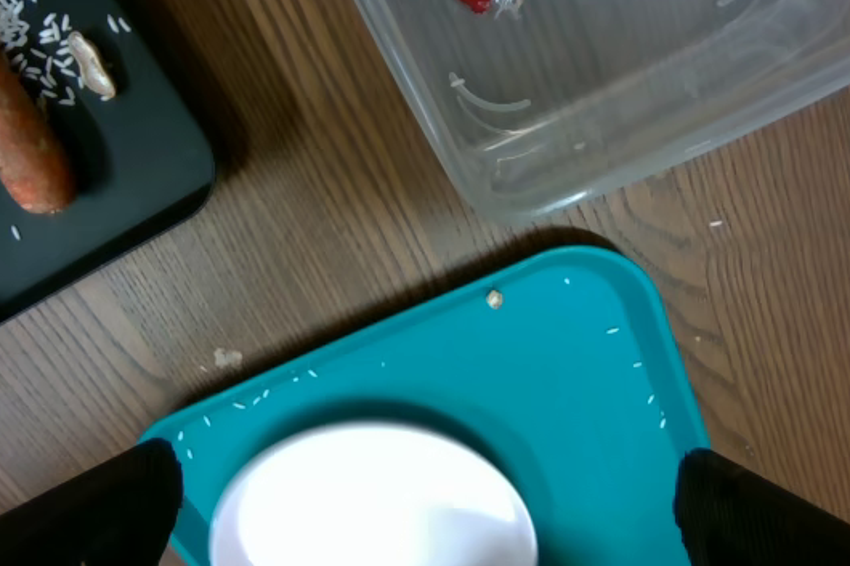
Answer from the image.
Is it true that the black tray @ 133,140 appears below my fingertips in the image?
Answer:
Nope.
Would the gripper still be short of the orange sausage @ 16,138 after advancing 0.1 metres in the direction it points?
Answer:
Yep.
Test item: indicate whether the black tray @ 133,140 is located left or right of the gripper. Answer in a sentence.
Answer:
For alignment with the black tray @ 133,140, the direction of travel is left.
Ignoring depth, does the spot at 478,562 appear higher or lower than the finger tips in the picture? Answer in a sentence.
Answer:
In the picture, the spot at 478,562 appears lower than the finger tips.
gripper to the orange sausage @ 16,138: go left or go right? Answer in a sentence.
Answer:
In the photo, the orange sausage @ 16,138 is found to the left of the gripper.
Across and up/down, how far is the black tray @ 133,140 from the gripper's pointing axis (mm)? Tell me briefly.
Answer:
You'd move 137 millimetres to the left and 27 millimetres up.
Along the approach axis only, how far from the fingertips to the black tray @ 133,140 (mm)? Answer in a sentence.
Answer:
Ignoring sideways offset, the black tray @ 133,140 is ahead of the fingertips along the approach axis by 173 millimetres.
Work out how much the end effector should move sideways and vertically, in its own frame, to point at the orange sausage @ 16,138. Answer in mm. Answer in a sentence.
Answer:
It's 173 millimetres to the left and 33 millimetres up in the gripper's frame.
